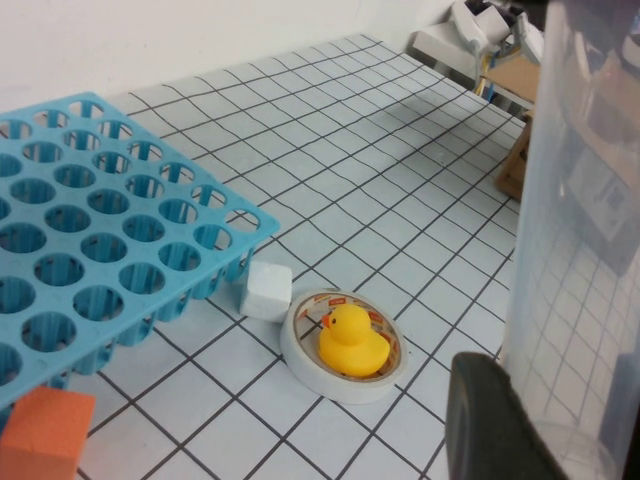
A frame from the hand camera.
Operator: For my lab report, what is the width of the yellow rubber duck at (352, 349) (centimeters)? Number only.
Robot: 4.0
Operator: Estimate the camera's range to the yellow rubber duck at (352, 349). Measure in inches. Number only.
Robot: 16.5
